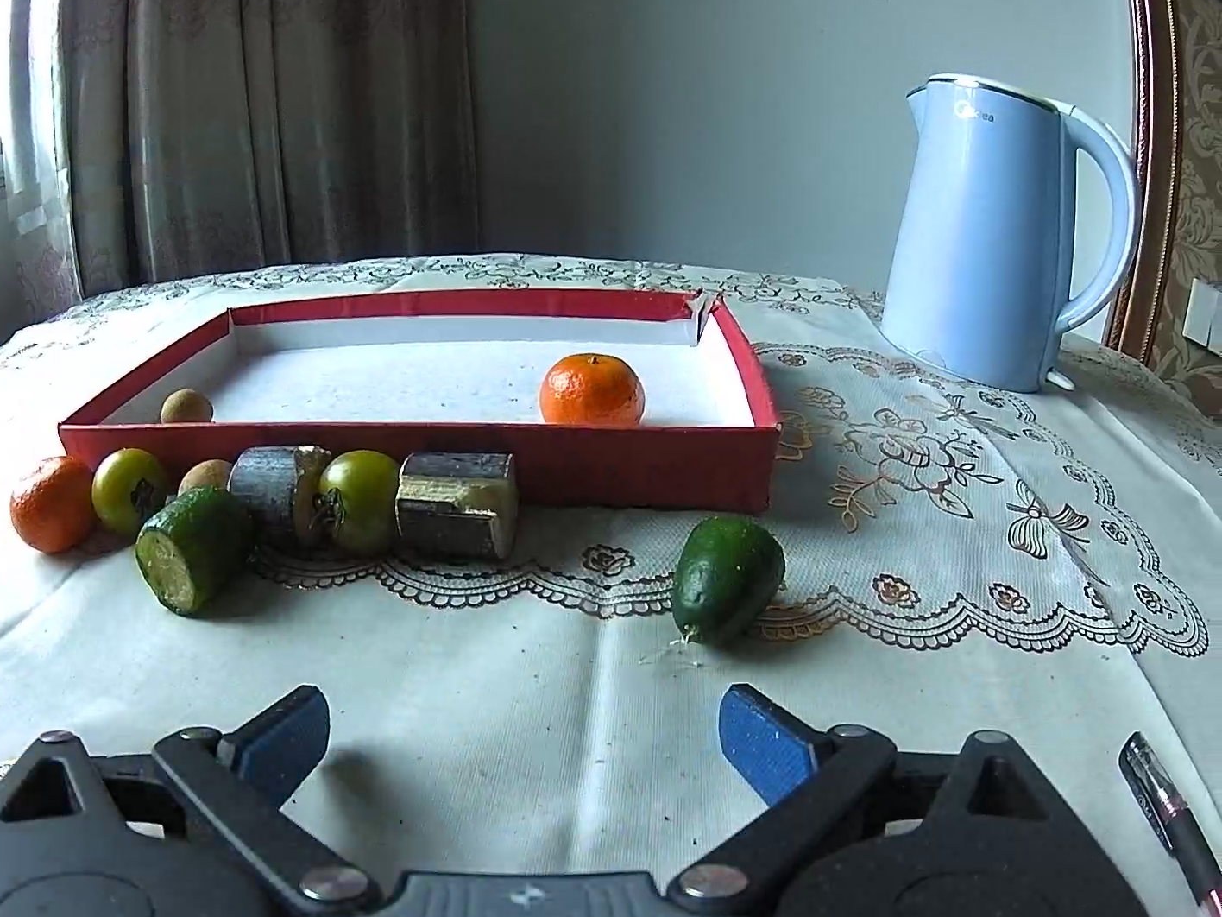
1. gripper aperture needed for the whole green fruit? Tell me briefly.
Just about 30 millimeters.
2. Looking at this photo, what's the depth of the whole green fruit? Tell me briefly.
172 millimeters.
